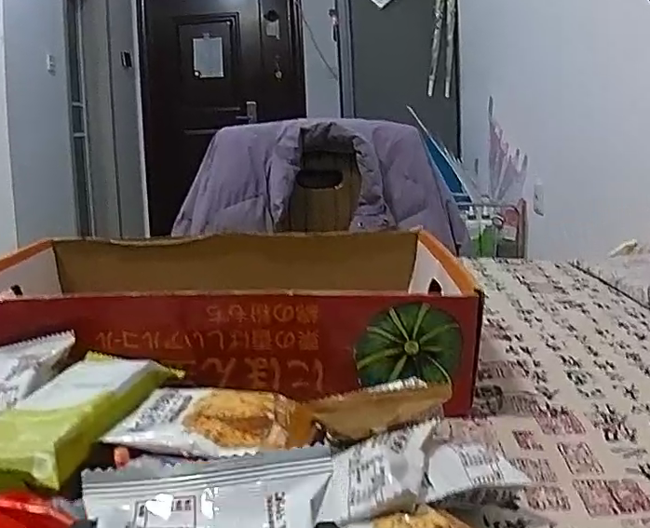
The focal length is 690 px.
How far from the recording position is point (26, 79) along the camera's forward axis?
2.94 meters

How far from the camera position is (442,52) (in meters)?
3.17

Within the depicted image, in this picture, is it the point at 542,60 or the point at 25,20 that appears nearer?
the point at 542,60

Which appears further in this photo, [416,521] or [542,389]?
[542,389]

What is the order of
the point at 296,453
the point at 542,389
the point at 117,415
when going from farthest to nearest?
the point at 542,389 → the point at 117,415 → the point at 296,453

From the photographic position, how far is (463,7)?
2.94 meters

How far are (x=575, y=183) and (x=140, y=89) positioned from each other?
3.81 meters

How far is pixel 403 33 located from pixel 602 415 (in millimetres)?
3029

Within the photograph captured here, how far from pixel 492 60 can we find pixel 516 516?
2.52m

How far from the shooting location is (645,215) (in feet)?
4.39

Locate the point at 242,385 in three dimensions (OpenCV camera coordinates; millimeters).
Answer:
(-44, 66, 369)

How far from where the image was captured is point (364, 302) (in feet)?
1.18

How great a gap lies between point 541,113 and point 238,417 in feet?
6.33

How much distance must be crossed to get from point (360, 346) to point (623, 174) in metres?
1.28

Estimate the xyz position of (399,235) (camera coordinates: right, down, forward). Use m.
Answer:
(0.062, -0.025, 0.577)

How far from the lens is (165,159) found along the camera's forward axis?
16.164 ft

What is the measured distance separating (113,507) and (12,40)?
312.3 cm

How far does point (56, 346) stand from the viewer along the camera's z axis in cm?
34.4

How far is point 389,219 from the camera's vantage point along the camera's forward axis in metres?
1.37

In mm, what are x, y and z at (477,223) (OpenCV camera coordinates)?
(476, -132, 2137)

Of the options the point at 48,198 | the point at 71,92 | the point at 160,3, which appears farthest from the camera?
the point at 160,3

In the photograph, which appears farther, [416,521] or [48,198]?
[48,198]

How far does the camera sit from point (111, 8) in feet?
13.91
